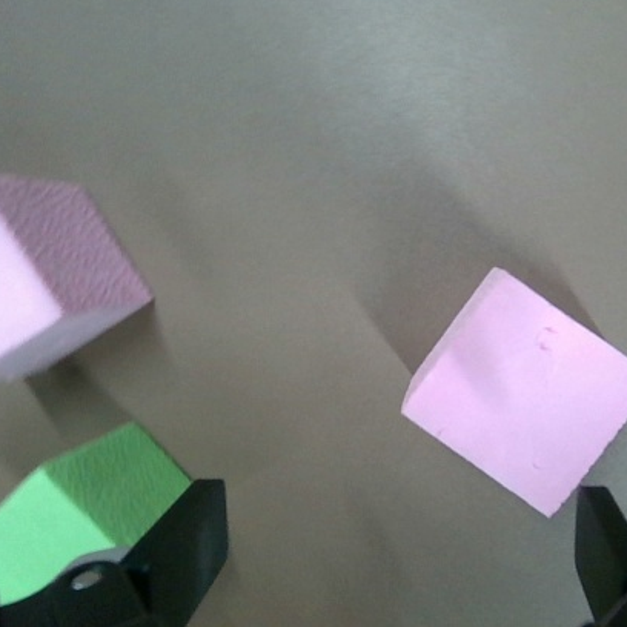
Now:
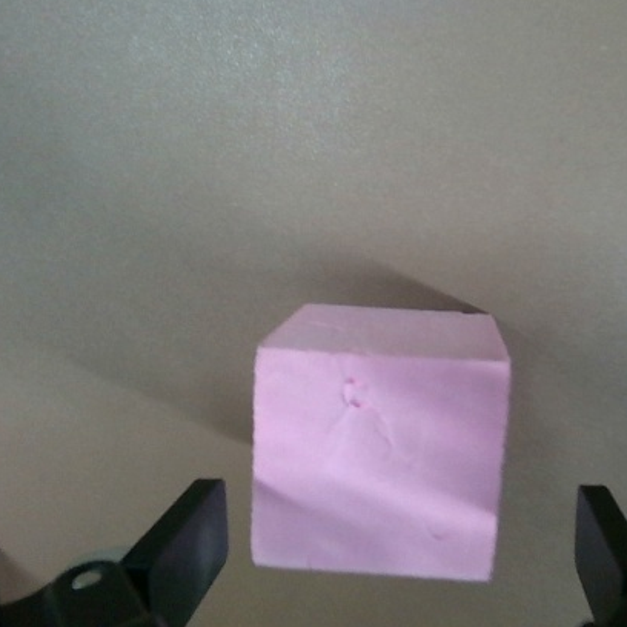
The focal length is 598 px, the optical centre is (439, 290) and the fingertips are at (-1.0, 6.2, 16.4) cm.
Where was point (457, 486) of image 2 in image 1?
[570, 437]
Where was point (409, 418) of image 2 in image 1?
[570, 376]
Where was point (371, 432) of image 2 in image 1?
[540, 370]
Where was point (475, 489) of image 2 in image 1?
[581, 446]
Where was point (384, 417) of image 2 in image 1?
[555, 366]
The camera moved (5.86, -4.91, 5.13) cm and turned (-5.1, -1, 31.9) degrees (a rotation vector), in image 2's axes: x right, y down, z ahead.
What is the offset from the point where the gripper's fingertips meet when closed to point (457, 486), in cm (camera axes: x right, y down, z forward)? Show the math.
In image 1: (570, 437)
Lens distortion: small
Without the rotation = (570, 437) rotated by (5.1, 1, -31.9) degrees = (622, 292)
Parallax in y = 292 - 486 = -194 px
Pixels from centre = 292 - 290 = 2 px
Depth = (focal length * move down - pixels from centre * move ahead) / parallax = (598 * (-4.91) - 2 * 5.13) / (-194) = (-2936.18 - 10.26) / (-194) = -2946.44 / (-194) = 15.2 cm
Right of the camera = (x - centre x) * depth / focal length = (457 - 439) * 15.2 / 598 = 0.5 cm
Down from the camera = (y - centre y) * depth / focal length = (486 - 290) * 15.2 / 598 = 5.0 cm
Offset = (right, down, depth) - fingertips = (0.5, 5.0, 15.2) - (-1.0, 6.2, 16.4) = (1.5, -1.2, -1.2) cm
If I closed now, would that point be between the fingertips? maybe
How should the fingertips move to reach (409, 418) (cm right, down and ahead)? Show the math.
In image 1: (570, 376)
Lens distortion: small
Without the rotation = (570, 376) rotated by (5.1, 1, -31.9) degrees = (591, 240)
Parallax in x = 591 - 409 = 182 px
Pixels from centre = 591 - 439 = 152 px
Depth = (focal length * move right - pixels from centre * move ahead) / parallax = (598 * 5.86 - 152 * 5.13) / 182 = (3504.28 - 779.76) / 182 = 2724.52 / 182 = 15.0 cm
Right of the camera = (x - centre x) * depth / focal length = (409 - 439) * 15.0 / 598 = -0.8 cm
Down from the camera = (y - centre y) * depth / focal length = (418 - 290) * 15.0 / 598 = 3.2 cm
Offset = (right, down, depth) - fingertips = (-0.8, 3.2, 15.0) - (-1.0, 6.2, 16.4) = (0.2, -3.0, -1.4) cm
If I closed now, would that point be between the fingertips? no
